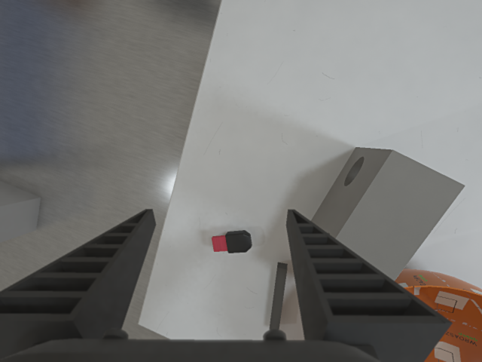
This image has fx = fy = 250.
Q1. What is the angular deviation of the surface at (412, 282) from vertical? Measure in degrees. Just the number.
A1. 0

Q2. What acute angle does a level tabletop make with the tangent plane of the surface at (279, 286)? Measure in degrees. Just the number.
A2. 0

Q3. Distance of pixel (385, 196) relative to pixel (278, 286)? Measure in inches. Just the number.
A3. 6.6

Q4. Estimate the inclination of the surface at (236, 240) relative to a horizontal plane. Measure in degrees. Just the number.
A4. 0

